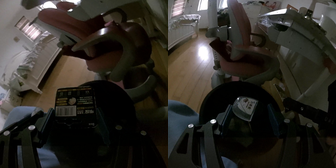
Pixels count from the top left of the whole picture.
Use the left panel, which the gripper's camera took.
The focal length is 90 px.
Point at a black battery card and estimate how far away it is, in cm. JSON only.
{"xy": [75, 106], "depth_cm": 12.1}
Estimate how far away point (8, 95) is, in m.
2.36
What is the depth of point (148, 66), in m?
0.53
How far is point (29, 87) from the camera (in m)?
1.82
